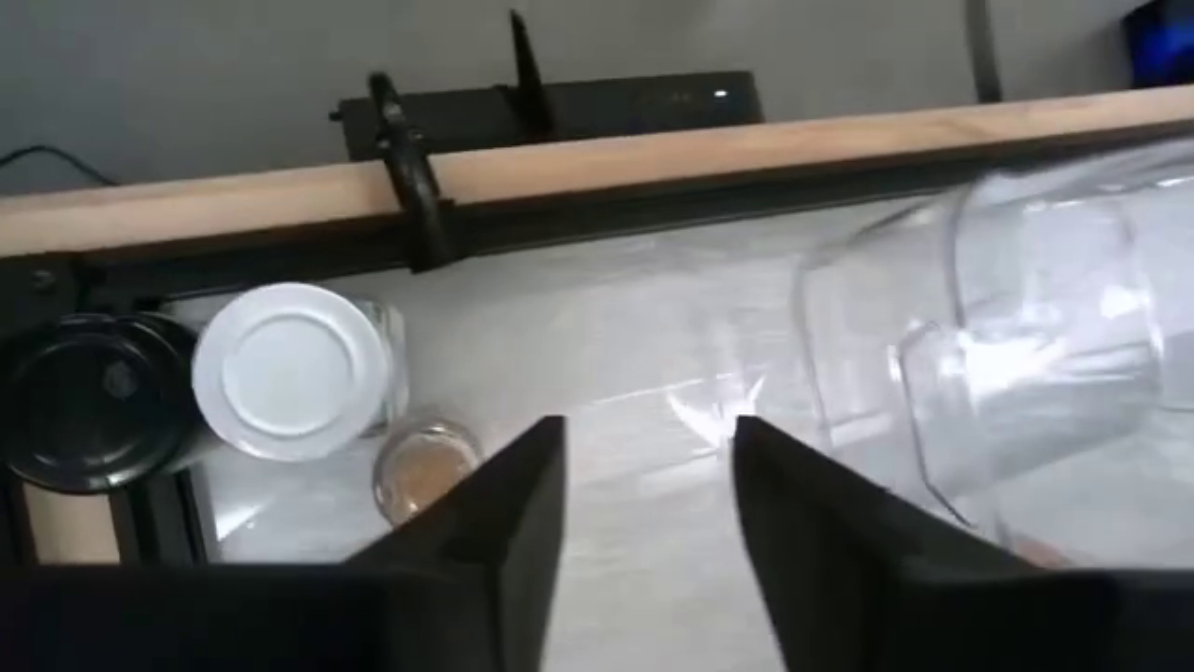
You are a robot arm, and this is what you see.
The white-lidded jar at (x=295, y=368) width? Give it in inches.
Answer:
1.7in
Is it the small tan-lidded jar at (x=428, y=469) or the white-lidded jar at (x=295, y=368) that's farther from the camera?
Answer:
the small tan-lidded jar
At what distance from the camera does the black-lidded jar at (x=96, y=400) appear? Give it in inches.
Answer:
5.6in
